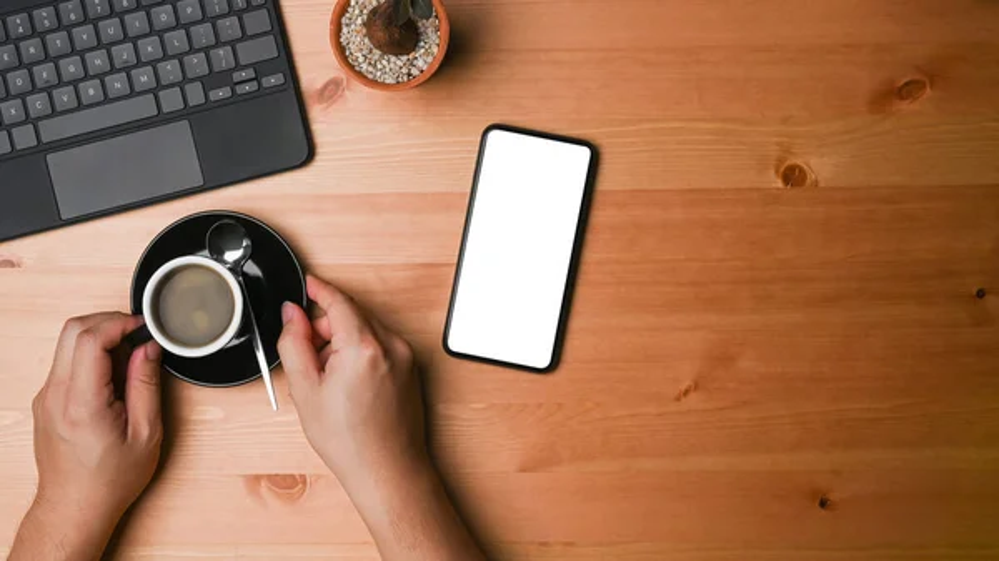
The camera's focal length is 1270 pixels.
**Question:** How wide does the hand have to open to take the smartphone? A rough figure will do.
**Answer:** 8 centimeters

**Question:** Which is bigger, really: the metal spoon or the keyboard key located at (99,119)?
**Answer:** The metal spoon

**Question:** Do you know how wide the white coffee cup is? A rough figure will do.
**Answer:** 6 centimeters

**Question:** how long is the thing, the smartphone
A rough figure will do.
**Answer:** 16 centimeters

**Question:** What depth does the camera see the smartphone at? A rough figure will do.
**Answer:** 85 centimeters

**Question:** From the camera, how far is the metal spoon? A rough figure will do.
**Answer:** 82 centimeters

